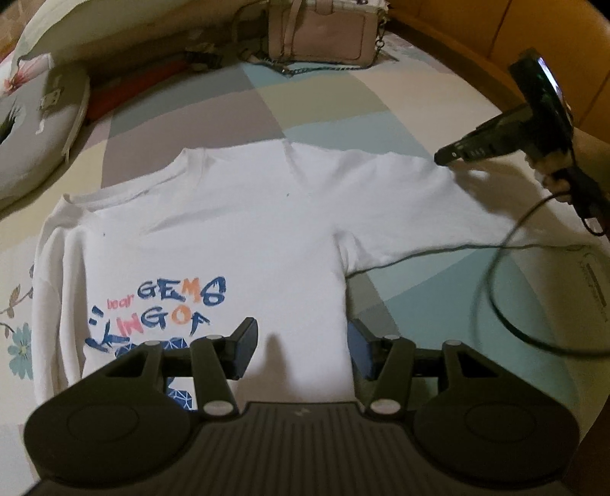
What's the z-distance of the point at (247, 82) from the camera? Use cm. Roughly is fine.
38
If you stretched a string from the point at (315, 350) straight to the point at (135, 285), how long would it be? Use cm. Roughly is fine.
16
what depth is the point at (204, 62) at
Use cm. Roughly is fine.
38
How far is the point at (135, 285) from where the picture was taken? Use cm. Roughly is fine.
22
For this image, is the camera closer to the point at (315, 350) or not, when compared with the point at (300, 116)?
Yes
